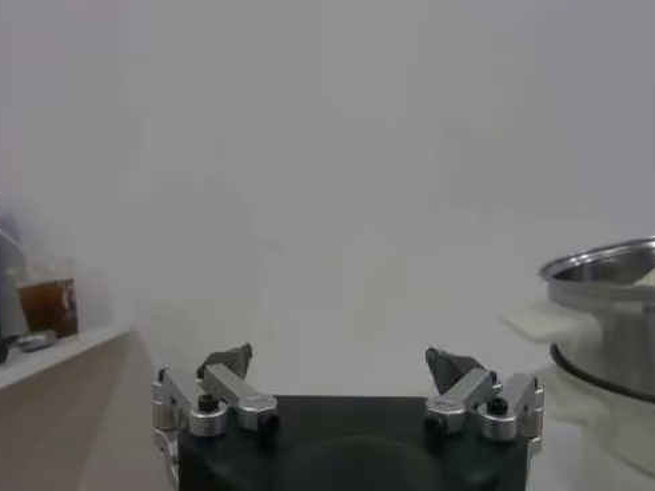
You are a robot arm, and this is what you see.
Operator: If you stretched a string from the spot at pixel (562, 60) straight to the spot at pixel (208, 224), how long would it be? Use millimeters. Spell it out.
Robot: Six hundred three millimetres.
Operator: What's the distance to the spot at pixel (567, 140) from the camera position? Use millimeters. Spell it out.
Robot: Six hundred sixty millimetres.
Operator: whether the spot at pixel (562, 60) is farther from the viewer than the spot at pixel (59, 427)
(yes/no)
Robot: No.
